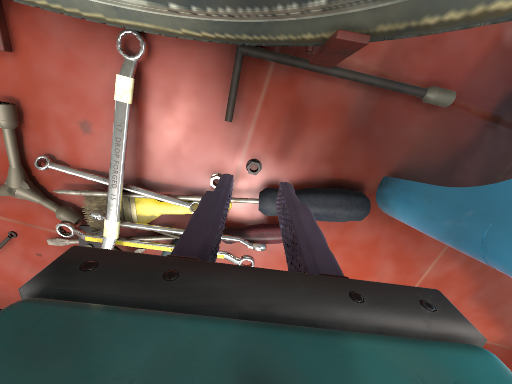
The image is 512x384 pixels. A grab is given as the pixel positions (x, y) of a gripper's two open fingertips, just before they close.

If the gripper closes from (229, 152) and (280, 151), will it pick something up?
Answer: No

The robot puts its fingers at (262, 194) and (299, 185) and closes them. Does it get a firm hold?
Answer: No

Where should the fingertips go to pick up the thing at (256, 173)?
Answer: [[238, 166], [270, 166]]

